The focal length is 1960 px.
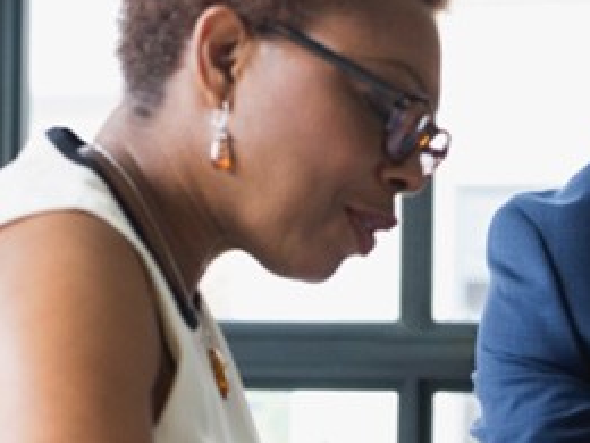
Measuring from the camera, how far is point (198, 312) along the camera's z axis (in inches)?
55.0

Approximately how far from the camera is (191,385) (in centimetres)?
119

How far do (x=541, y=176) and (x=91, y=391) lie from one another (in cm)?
202

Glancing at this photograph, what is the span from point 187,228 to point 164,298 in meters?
0.19

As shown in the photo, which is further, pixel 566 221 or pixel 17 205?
pixel 566 221

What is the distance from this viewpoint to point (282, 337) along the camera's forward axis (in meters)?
3.00

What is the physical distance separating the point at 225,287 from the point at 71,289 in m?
2.02

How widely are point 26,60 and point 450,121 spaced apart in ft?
2.22

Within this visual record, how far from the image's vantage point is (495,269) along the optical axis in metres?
2.02

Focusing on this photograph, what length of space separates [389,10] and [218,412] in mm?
283

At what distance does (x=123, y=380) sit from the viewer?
1.05 meters

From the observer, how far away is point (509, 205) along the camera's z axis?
2.03 metres

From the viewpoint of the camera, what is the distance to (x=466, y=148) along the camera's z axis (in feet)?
9.89

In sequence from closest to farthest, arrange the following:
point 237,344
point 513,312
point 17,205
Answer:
1. point 17,205
2. point 513,312
3. point 237,344

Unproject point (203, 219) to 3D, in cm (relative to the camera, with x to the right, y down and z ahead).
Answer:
(-6, 0, 134)

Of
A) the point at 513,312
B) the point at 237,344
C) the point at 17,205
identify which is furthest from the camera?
the point at 237,344

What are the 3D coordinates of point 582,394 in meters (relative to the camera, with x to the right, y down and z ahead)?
(0.28, 0.17, 1.88)

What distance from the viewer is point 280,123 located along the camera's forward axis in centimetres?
128

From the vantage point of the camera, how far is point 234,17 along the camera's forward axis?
49.4 inches

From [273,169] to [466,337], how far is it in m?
1.67

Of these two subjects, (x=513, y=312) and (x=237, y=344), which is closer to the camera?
(x=513, y=312)

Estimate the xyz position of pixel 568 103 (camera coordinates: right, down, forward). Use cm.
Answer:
(42, -18, 298)

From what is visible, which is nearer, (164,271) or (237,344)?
(164,271)
